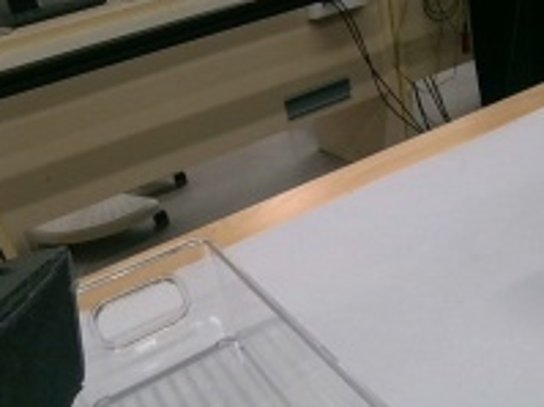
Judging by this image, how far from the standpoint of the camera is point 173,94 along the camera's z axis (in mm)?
1509

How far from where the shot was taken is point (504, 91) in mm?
1567

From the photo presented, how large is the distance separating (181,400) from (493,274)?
20.6 centimetres

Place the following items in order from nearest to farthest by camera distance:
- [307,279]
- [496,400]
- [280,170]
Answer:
[496,400] < [307,279] < [280,170]

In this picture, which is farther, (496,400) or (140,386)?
(140,386)

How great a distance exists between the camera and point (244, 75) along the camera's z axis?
156.9cm

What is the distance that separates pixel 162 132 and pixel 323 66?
0.48 metres

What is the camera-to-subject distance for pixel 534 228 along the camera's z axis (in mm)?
406

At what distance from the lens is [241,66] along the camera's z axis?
1.56 m

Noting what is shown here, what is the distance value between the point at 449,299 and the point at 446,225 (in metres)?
0.09

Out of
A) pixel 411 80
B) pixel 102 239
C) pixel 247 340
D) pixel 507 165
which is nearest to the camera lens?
pixel 247 340

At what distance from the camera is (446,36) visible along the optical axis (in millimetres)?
1805

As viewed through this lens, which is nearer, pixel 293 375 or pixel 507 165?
pixel 293 375

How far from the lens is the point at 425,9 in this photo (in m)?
1.74

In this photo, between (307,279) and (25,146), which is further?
(25,146)

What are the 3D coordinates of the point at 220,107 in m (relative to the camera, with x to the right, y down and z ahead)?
(-0.134, -0.249, 1.574)

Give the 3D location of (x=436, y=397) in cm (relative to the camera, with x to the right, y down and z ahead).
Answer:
(8.2, 9.7, 28.9)

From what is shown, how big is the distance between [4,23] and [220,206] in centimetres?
89.1

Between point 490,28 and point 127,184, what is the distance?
1.01 m

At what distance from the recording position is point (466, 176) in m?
0.50

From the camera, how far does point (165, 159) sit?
156.2 centimetres

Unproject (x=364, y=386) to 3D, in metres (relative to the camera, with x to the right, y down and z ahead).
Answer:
(0.049, 0.097, 0.308)

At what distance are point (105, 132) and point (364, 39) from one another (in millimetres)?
760
